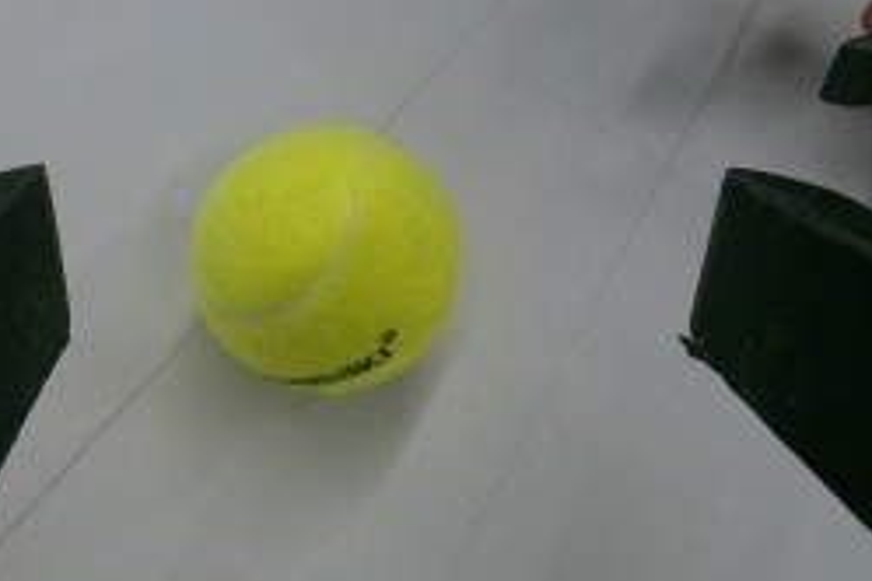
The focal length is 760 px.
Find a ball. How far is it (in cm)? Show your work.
Position in the image: (327, 257)
Edge pixels: (190, 259), (460, 259)
Apparent span = 460 - 190 = 270 px
Real span ≈ 6.3 cm
Depth = focal length · real span / apparent span = 760 · 6.3 / 270 = 17.7 cm
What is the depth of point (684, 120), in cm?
30.8
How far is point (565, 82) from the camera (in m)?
0.303
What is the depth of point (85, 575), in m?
0.172
